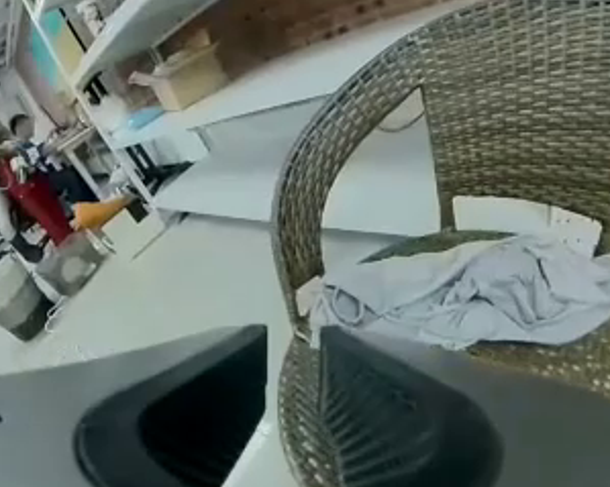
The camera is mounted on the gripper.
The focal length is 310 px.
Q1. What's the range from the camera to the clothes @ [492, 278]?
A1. Depth: 31.6 centimeters.

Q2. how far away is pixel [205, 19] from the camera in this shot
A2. Around 130.5 centimeters.

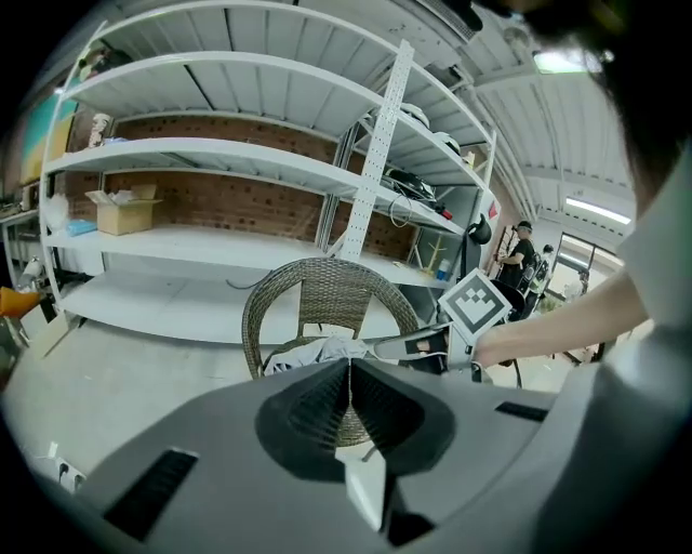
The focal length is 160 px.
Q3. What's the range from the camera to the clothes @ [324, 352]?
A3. Depth: 50.1 centimeters.

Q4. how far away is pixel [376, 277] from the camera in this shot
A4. Around 64.2 centimeters.

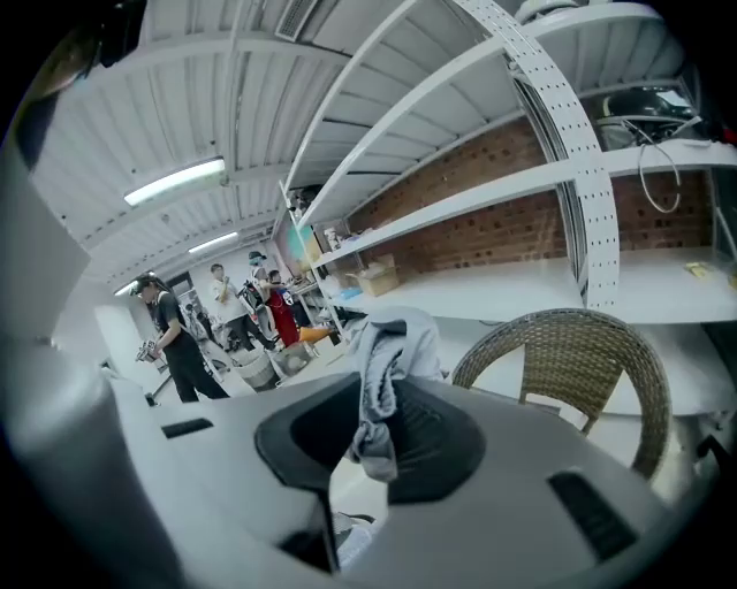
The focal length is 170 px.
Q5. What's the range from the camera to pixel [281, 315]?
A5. Depth: 223.3 centimeters.

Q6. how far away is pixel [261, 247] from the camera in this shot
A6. Around 502.7 centimeters.

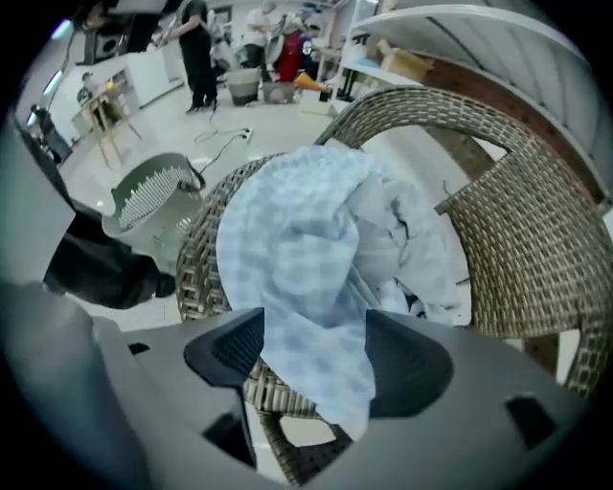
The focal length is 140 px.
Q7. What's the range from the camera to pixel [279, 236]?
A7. Depth: 17.3 centimeters.

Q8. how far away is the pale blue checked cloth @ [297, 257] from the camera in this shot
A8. Around 16.3 centimeters.

